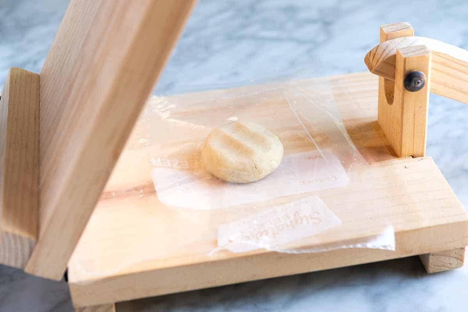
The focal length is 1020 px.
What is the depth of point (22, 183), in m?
0.58
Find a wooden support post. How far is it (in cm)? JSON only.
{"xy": [402, 100], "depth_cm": 64.6}
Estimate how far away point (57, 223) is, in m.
0.53
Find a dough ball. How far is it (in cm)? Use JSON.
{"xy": [241, 152], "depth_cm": 65.0}
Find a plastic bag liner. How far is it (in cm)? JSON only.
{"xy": [254, 209], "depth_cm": 62.3}
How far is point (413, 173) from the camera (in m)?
0.64
